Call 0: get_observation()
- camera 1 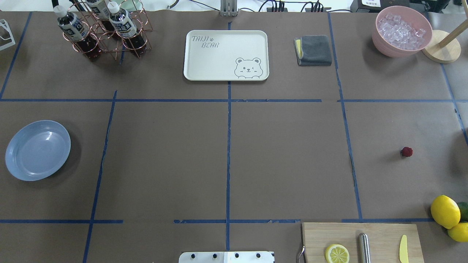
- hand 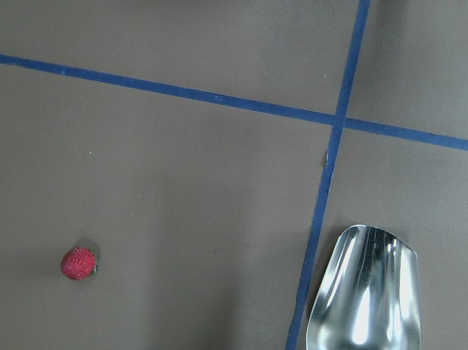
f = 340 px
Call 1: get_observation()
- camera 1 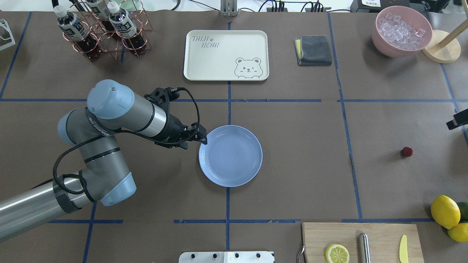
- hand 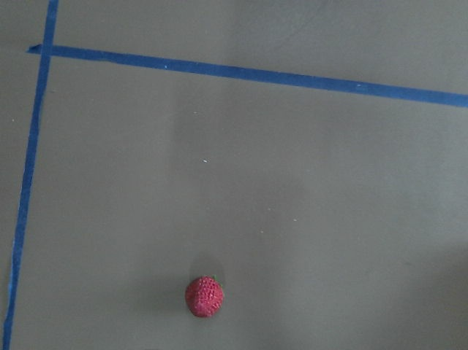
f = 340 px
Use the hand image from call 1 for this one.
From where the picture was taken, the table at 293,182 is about 28.6 cm away.
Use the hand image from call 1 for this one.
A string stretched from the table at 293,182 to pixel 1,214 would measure 26.7 cm.
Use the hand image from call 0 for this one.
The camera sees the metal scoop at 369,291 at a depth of 30.7 cm.
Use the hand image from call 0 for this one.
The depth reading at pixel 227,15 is 33.9 cm.
